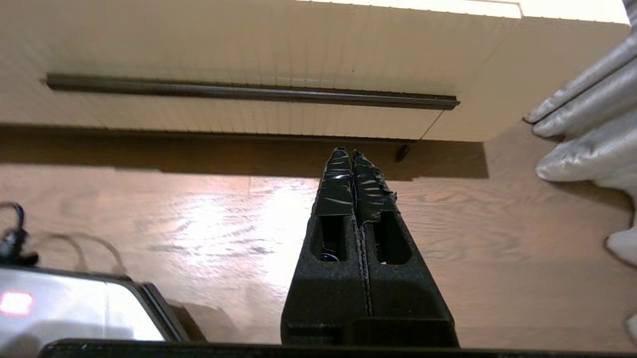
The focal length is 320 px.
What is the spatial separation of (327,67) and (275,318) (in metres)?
0.473

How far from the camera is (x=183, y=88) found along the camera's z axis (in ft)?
1.500

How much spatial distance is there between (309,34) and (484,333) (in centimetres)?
64.1

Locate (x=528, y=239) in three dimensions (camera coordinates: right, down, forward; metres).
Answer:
(0.465, 0.133, 0.713)

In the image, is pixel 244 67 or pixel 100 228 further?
pixel 100 228

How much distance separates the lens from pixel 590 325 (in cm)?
65.5

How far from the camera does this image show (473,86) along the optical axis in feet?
1.505

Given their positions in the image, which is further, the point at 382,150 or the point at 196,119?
the point at 382,150

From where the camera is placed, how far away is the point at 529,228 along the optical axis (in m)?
0.723

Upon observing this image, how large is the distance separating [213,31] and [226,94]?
0.362 feet

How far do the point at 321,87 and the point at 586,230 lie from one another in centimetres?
71.1

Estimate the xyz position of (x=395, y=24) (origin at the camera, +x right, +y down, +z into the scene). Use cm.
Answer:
(8.4, -17.5, 35.7)

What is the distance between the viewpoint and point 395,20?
0.352m

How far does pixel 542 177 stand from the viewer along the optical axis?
76.9 centimetres

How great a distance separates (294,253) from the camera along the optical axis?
26.40 inches

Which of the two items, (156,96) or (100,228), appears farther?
(100,228)

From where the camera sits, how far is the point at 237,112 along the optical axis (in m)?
0.540
